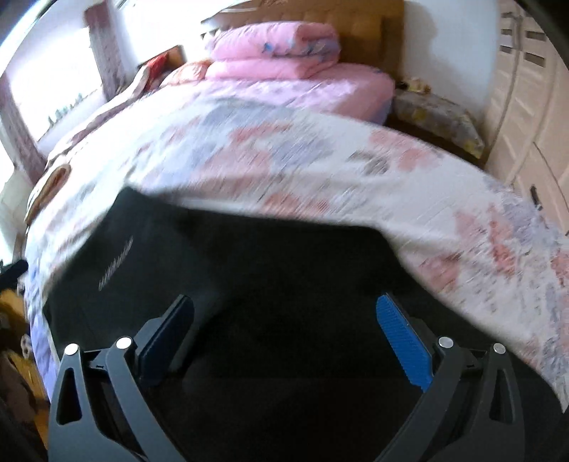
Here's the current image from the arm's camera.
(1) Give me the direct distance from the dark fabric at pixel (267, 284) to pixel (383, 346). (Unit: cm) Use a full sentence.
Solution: Going straight from the dark fabric at pixel (267, 284) to pixel (383, 346) covers 9.3 cm.
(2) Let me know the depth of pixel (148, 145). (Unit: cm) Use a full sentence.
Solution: Relative to the camera, pixel (148, 145) sits at a depth of 38.5 cm.
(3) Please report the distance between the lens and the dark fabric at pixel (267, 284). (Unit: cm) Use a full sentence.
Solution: In camera coordinates, the dark fabric at pixel (267, 284) has a depth of 15.4 cm.
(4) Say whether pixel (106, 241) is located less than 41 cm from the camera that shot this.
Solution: Yep.
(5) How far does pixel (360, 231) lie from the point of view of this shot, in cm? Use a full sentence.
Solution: From where the picture was taken, pixel (360, 231) is about 15.6 cm away.
